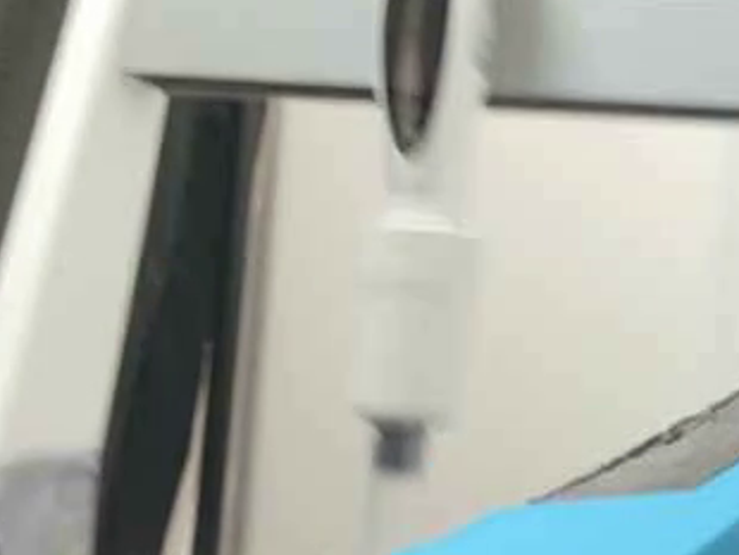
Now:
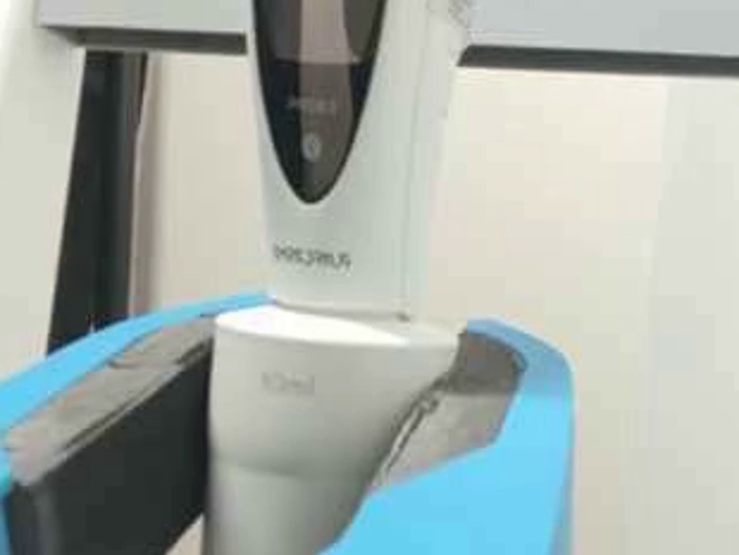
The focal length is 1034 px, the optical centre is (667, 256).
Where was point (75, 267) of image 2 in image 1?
[198, 285]
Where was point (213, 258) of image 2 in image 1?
[321, 279]
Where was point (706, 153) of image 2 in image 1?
out of view
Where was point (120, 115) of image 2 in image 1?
[243, 144]
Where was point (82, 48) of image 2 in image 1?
[165, 95]
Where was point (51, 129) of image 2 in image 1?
[134, 165]
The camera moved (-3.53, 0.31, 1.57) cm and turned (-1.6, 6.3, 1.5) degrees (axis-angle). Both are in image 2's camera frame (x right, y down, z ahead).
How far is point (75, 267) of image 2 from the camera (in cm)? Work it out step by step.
Match in image 1: (198, 285)
Lens distortion: too large to triangulate
Depth ≈ 108.4 cm
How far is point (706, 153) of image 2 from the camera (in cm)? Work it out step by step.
Match in image 1: out of view, so can't triangulate
Depth ≈ 52.7 cm
